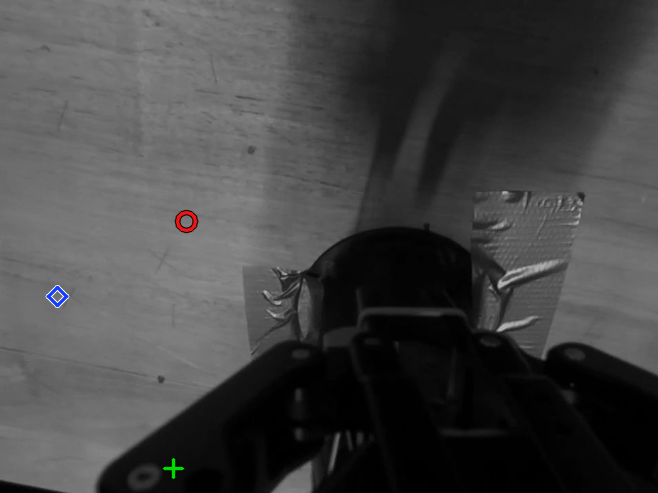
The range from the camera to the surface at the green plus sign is 3.3 inches.
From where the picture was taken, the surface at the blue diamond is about 11.7 inches away.
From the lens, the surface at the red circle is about 10.4 inches away.
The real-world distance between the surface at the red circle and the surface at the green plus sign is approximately 7.6 inches.
